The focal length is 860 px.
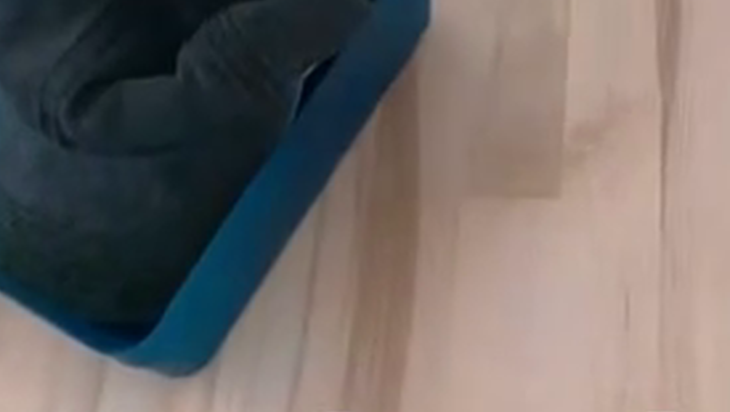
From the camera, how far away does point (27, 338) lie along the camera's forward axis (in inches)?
17.11

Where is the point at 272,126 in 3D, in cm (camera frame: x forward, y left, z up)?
(37.1, 3.8, 3.2)

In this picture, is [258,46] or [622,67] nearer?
[258,46]

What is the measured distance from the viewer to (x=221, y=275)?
376 millimetres

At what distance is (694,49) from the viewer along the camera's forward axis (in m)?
0.433

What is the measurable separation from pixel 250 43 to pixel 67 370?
18.9cm

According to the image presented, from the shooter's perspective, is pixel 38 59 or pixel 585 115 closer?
pixel 38 59

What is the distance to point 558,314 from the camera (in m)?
0.384

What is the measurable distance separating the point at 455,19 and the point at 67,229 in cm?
22.6

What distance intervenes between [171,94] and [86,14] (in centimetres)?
5.0

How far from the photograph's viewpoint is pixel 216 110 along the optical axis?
35.8 cm

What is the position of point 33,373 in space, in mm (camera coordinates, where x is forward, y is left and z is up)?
(425, 162, -83)

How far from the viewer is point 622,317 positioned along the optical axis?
1.238 feet

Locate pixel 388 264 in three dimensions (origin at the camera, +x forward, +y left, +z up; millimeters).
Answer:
(413, -12, -29)

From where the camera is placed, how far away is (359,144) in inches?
17.62

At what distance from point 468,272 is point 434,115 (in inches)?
3.51

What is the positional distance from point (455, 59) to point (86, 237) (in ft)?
0.674

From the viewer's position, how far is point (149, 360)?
36.9 cm

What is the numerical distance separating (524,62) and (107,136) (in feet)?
0.692

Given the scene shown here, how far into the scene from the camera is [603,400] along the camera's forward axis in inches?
14.27

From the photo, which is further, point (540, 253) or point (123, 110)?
point (540, 253)
